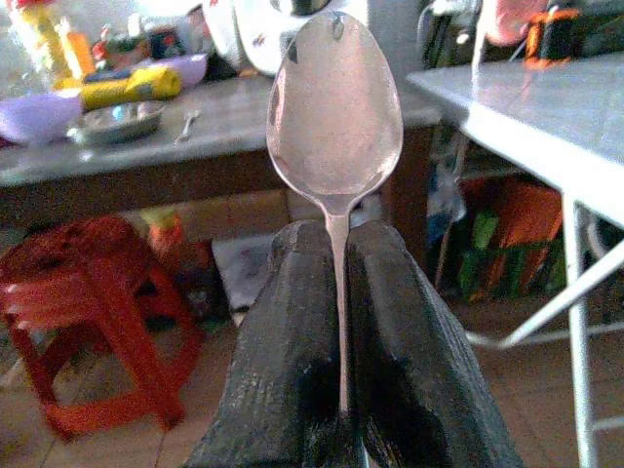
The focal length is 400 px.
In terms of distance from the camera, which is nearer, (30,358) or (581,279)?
(581,279)

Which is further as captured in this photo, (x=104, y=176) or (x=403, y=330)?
(x=104, y=176)

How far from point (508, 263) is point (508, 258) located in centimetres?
2.1

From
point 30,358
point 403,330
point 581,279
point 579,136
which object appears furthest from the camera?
point 30,358

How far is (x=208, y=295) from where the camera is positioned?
1.23 m

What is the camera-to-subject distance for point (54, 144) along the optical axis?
62.3cm

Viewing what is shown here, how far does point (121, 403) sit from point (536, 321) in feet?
2.98

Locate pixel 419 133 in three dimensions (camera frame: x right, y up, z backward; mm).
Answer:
(151, 132, -550)

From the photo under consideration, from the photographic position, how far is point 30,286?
801 mm

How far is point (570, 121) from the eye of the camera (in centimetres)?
42.9

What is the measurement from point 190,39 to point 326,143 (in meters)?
1.08

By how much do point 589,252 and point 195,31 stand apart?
1024 mm

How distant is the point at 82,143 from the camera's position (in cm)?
57.6

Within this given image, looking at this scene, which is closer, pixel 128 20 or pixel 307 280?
pixel 307 280

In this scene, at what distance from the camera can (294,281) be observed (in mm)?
70

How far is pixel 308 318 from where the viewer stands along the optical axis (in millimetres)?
62

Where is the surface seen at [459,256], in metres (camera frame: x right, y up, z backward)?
(0.404, -0.079, -1.071)

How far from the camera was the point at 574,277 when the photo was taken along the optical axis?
680 millimetres

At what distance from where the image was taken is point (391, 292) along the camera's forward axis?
6.7cm

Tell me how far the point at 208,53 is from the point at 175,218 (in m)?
0.46

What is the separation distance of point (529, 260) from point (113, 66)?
1.17 m

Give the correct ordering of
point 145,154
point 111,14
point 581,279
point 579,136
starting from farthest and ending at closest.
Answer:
1. point 111,14
2. point 581,279
3. point 145,154
4. point 579,136

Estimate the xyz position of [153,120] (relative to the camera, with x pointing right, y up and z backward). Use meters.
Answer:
(-0.236, 0.161, -0.594)
